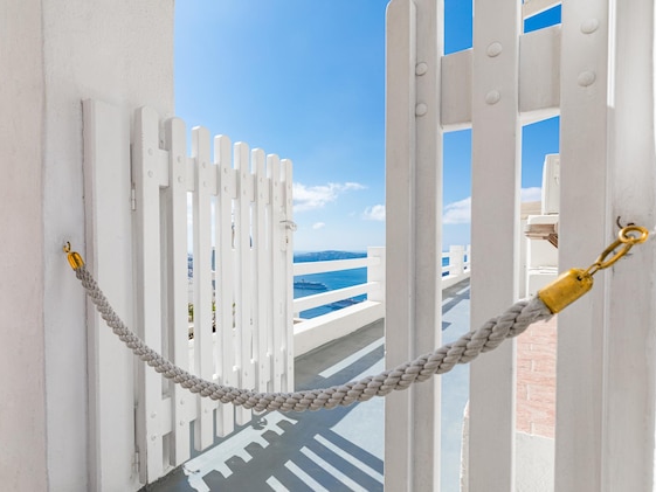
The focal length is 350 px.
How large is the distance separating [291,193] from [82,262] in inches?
49.2

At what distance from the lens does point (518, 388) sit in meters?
1.14

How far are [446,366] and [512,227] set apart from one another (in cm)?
30

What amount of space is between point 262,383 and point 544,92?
5.54 feet

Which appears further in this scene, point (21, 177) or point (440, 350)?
point (21, 177)

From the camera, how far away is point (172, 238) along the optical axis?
124cm

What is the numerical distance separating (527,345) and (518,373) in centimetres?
42

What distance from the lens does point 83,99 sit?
1.02m

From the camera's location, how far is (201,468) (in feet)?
4.32

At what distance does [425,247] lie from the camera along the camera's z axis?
30.1 inches

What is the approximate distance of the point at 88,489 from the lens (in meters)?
1.04

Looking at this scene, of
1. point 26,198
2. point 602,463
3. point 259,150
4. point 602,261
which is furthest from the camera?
point 259,150

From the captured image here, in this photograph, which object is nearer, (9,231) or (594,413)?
(594,413)

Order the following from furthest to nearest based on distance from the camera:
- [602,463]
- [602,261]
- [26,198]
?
1. [26,198]
2. [602,463]
3. [602,261]

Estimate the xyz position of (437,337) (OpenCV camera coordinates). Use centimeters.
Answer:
(24, 20, 77)

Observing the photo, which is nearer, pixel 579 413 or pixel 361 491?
pixel 579 413

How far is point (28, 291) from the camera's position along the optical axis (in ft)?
3.14

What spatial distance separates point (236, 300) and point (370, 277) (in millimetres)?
2747

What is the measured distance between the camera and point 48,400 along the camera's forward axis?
0.93 meters

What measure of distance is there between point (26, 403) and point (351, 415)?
1.29 metres

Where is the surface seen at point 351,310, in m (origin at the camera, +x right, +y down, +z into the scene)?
(0.24, 0.66, 3.58)

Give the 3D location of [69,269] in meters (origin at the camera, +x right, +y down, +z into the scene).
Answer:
(-0.76, 0.07, 0.99)

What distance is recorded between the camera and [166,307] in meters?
1.26
